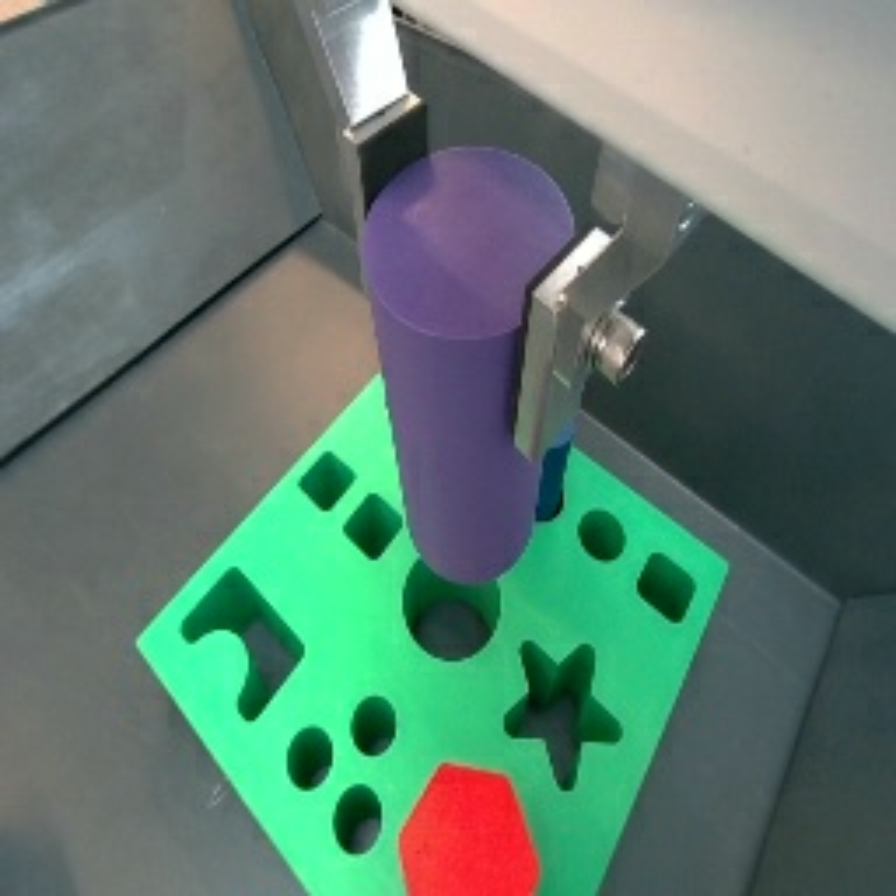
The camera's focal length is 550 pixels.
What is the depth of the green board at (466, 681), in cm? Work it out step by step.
True size ≈ 24.3 cm
Opposite edges: (199, 571), (649, 756)
Apparent size = √((649 − 199)² + (756 − 571)²) = 487 px
Depth = focal length × true size ÷ apparent size = 550 × 24.3 ÷ 487 = 27.4 cm
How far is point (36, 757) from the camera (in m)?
0.30
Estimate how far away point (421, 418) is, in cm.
13.9
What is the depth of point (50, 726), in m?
0.31
